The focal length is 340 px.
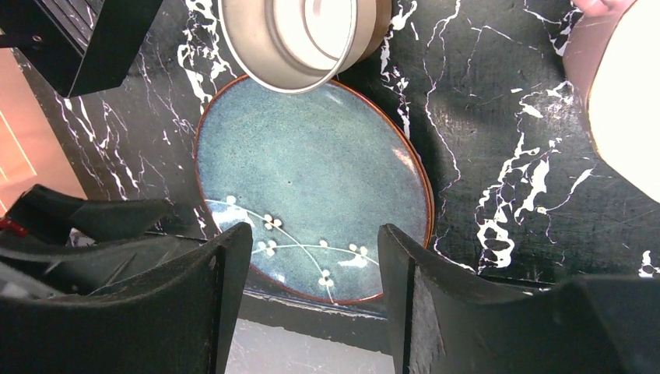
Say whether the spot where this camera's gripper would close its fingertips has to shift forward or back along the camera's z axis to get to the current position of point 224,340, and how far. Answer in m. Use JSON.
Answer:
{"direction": "back", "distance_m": 0.037}

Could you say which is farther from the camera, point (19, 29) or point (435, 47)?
point (19, 29)

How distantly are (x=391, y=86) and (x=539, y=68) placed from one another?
9.1 cm

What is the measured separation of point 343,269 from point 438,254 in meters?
0.084

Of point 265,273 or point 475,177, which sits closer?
point 475,177

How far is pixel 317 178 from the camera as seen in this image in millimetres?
281

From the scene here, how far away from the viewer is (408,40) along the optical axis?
222 millimetres

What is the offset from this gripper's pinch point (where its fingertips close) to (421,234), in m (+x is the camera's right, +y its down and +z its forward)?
(0.074, 0.014, 0.097)

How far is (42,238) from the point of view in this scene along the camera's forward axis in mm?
286

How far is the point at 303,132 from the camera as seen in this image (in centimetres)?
26.5

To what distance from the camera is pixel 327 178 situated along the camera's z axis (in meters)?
0.278

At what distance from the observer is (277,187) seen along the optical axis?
0.304 meters

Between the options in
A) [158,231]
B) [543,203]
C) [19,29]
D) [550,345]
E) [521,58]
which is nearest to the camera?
[550,345]

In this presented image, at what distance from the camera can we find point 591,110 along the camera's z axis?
0.345 ft

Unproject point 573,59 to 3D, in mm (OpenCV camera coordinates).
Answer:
(109, -59, 149)

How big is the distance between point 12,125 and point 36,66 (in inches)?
7.61

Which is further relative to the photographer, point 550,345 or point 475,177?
point 475,177

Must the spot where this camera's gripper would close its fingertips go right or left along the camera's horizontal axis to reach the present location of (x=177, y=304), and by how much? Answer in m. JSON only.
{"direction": "left", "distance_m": 0.027}

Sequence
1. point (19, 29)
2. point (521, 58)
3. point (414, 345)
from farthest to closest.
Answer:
1. point (19, 29)
2. point (521, 58)
3. point (414, 345)

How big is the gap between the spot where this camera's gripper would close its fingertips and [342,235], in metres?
0.150

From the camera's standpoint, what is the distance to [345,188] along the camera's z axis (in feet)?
0.904

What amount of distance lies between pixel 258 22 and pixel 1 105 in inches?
16.23

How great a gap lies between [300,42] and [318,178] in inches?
4.10

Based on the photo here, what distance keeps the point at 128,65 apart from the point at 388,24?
0.245 metres

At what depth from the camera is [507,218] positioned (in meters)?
0.248

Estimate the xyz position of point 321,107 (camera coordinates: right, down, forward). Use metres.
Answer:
(-0.007, -0.061, 0.246)

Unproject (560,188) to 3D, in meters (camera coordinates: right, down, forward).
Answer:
(0.154, -0.001, 0.223)
